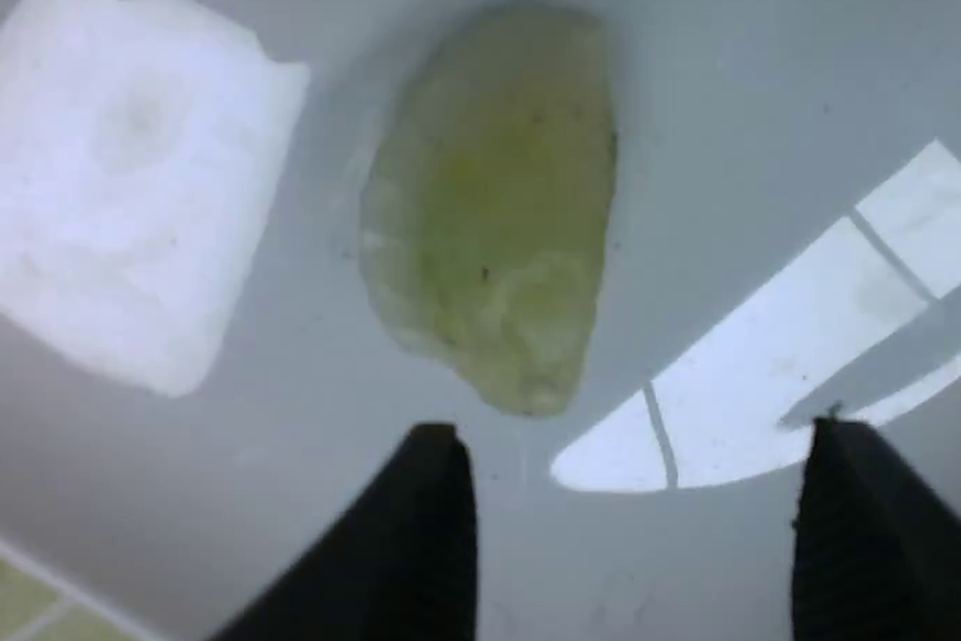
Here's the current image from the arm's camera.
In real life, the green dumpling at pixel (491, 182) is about 4.7cm long.
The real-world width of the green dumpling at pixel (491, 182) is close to 3.1cm.
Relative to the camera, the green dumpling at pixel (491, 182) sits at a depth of 15.3cm.
